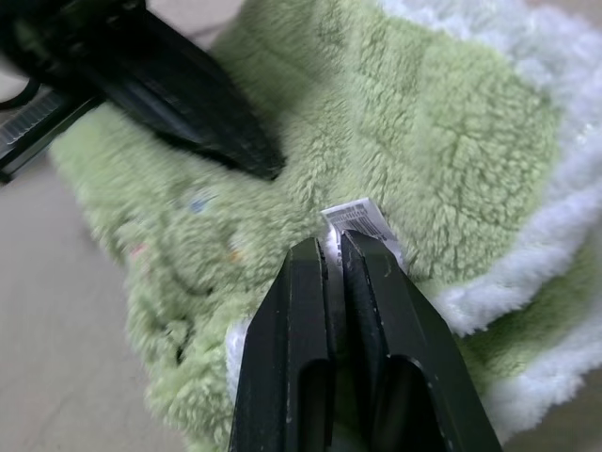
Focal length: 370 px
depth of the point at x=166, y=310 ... 8.9 cm
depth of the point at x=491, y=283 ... 7.5 cm
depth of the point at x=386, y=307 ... 6.7 cm
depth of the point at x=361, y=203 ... 9.8 cm
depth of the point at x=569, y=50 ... 6.2 cm
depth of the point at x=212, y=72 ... 11.1 cm
